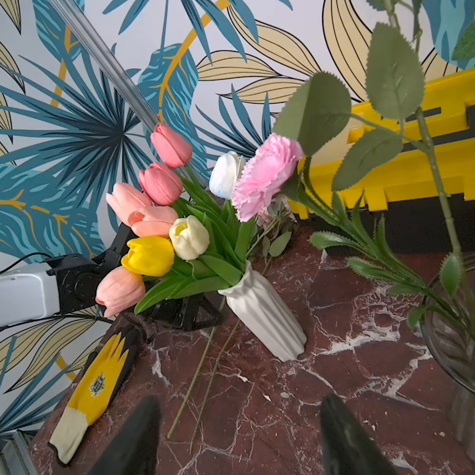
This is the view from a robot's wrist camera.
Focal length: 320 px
Question: If y coordinates were measured upward from the bottom edge of the photo, which of the pink carnation or the leaf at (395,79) would have the smaller y?
1. the leaf 2. the pink carnation
Answer: 2. the pink carnation

Question: If the pink carnation were moved halfway toward the leaf, would it then be left of the leaf in the camera's view?
1. yes 2. no
Answer: 1. yes

Question: Cropping steadily from the left border, which object starts losing pixels first: the pink carnation or the leaf?
1. the pink carnation 2. the leaf
Answer: 1. the pink carnation

